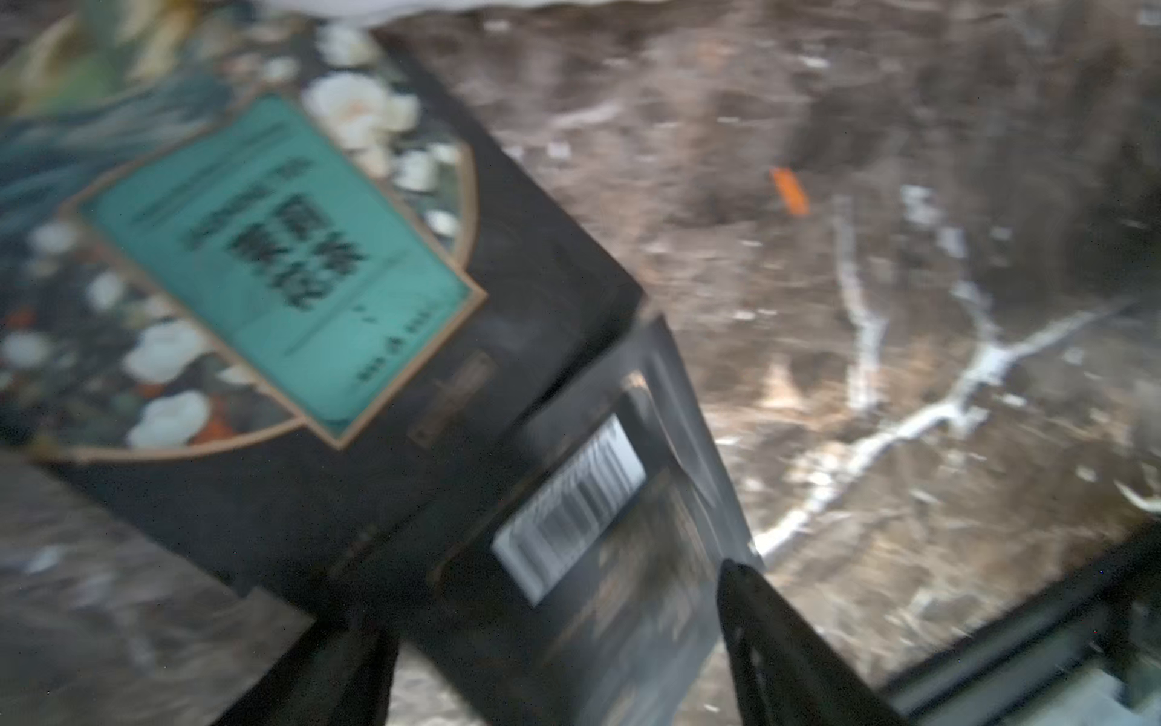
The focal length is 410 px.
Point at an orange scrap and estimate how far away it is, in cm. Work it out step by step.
Pixel: (791, 191)
Endpoints: (779, 167), (804, 216)
Size in pixels = √((804 − 779)² + (216 − 167)²) = 55 px
Real size ≈ 1.6 cm
Depth = focal length × real size ÷ size in pixels = 410 × 1.6 ÷ 55 = 11.9 cm
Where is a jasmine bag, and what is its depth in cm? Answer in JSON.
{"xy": [283, 264], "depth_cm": 6.5}
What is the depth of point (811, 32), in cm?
12.0
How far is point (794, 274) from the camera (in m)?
0.128
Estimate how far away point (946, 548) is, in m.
0.167
